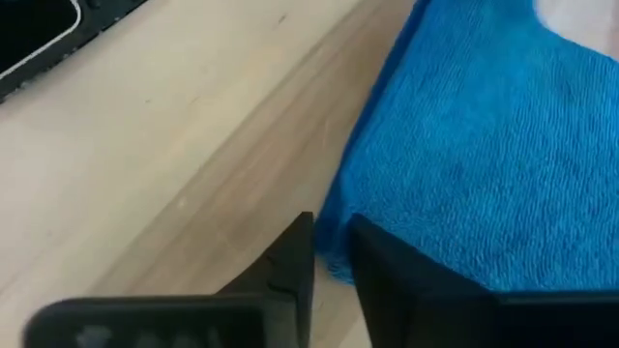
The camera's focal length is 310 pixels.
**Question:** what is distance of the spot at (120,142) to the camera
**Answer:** 109 millimetres.

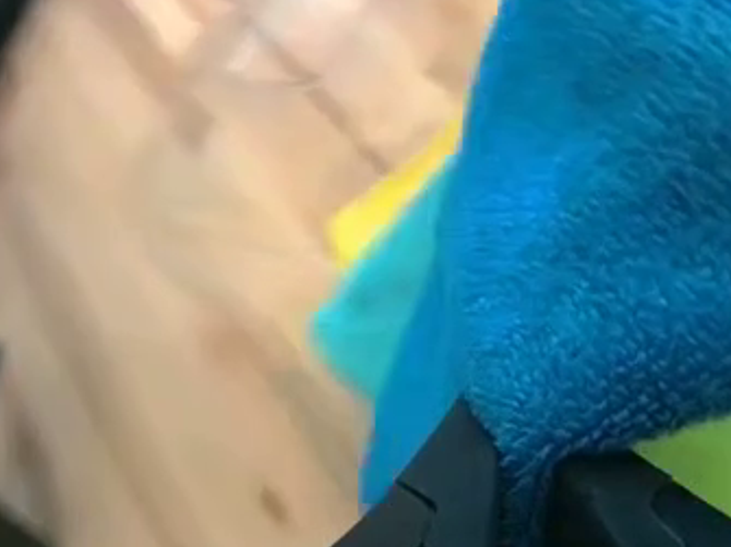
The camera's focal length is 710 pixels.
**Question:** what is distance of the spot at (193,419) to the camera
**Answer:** 359 millimetres.

